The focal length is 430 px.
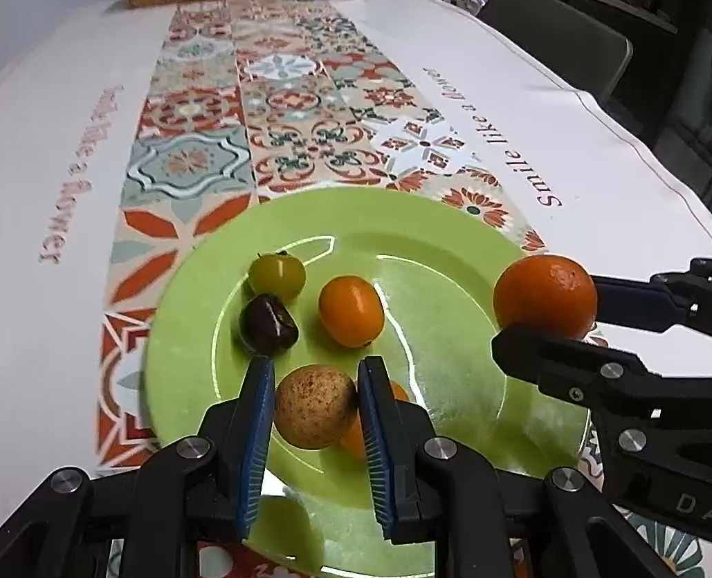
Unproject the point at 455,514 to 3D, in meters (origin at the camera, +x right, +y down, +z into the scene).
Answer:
(0.018, 0.039, 0.065)

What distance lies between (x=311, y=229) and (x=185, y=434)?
13.7 cm

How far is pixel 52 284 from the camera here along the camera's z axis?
214 millimetres

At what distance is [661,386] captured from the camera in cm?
8.7

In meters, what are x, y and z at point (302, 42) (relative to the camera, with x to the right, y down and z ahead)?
(-0.067, -0.333, 0.504)

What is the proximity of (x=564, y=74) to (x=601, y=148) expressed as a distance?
0.239m

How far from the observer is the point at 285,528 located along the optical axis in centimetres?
14.1

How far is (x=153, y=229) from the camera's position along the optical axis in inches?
9.99

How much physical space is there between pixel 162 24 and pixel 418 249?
24.33 inches

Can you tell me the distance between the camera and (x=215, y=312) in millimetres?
202

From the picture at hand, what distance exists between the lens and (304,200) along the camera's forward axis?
254 mm

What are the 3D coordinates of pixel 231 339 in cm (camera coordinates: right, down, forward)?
(-6.0, 2.5, 19.9)

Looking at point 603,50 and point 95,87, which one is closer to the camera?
point 95,87

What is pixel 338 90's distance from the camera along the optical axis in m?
0.406

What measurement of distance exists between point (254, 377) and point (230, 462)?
35 millimetres

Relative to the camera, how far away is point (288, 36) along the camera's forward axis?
20.48 inches

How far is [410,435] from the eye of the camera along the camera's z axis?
0.297ft

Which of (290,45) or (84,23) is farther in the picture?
(84,23)

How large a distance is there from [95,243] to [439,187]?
25.0 centimetres

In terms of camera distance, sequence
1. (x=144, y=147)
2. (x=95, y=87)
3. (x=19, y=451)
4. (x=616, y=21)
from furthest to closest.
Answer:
(x=616, y=21) → (x=95, y=87) → (x=144, y=147) → (x=19, y=451)

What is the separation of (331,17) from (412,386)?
644mm

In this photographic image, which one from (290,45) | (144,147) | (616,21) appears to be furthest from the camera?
(616,21)

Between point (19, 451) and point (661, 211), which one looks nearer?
point (19, 451)
